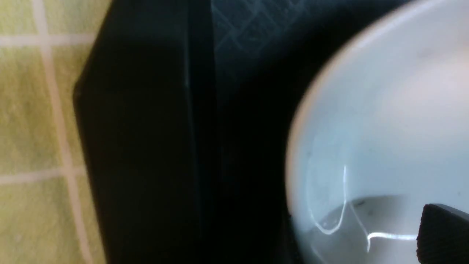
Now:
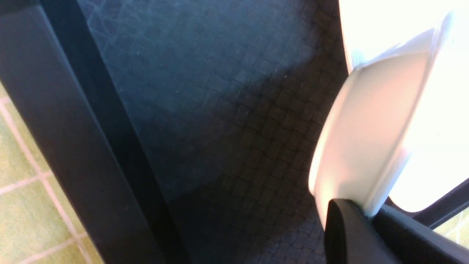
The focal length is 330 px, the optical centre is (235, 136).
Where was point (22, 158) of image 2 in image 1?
[74, 248]
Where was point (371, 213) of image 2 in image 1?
on the gripper
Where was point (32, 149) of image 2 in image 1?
[91, 240]
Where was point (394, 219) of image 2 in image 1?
on the gripper
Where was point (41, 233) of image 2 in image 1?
out of view
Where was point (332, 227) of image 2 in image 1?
on the gripper
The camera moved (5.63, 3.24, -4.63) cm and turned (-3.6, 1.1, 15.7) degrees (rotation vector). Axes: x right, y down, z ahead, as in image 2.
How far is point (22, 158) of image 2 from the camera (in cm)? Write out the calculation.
In image 1: (74, 248)
Lens distortion: small
Without the rotation = (74, 248) rotated by (3.6, -1.1, -15.7) degrees = (103, 266)
Disparity in y = 266 - 158 = 108 px
Pixels from centre = 266 - 136 = 130 px
Depth = (focal length · move down - pixels from centre · move ahead) / disparity = (330 · 3.24 - 130 · (-4.63)) / 108 = (1069.2 - (-601.9)) / 108 = 1671.1 / 108 = 15.5 cm
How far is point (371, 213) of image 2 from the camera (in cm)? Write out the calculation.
In image 1: it moves with the camera, so can't triangulate
Estimated depth ≈ 10.3 cm
